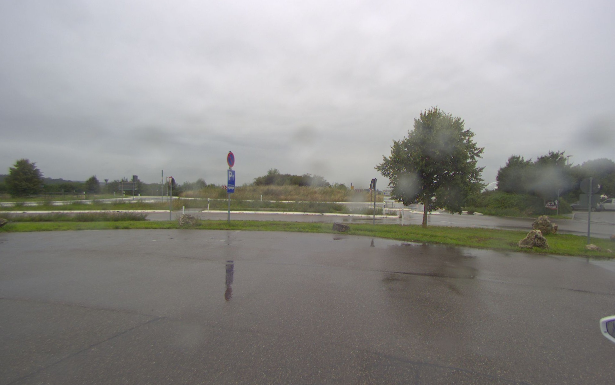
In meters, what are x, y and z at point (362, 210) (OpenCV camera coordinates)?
(4.83, 1.41, 28.92)

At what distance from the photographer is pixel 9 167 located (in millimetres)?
44072

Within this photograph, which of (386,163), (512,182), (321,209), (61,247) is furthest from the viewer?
(512,182)

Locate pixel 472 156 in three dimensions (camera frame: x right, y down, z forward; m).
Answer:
(7.93, -1.79, 15.35)

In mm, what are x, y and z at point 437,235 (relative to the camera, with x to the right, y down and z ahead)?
(4389, 1345, 10867)

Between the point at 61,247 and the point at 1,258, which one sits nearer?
the point at 1,258

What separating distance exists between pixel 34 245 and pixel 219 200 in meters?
27.9

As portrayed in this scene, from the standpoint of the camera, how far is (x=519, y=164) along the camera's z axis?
127 feet

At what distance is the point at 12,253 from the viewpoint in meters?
6.65

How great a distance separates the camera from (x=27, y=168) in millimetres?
45120

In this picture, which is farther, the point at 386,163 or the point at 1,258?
the point at 386,163

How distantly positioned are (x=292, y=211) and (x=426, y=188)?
16292mm

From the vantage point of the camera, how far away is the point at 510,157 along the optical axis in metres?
39.7

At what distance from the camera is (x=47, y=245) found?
24.7 feet

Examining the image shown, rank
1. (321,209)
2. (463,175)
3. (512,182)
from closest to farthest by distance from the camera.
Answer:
(463,175) → (321,209) → (512,182)

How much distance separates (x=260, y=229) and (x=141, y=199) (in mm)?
29033

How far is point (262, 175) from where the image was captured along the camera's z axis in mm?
65590

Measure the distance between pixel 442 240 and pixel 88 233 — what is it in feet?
35.4

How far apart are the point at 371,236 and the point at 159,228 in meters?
7.31

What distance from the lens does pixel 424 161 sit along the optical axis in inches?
575

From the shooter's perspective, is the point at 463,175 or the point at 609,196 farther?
the point at 609,196

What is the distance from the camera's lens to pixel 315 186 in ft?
182

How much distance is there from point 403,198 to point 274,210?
16292 mm
